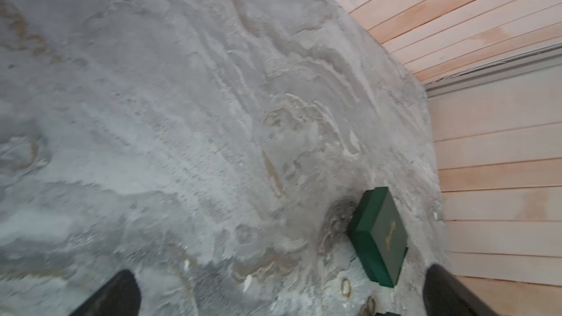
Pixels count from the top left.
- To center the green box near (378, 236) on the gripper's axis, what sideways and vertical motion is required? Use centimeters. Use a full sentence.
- It's 11.9 cm to the right and 19.3 cm down in the gripper's frame.
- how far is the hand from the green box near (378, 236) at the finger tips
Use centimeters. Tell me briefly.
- Estimated at 29.5 cm.
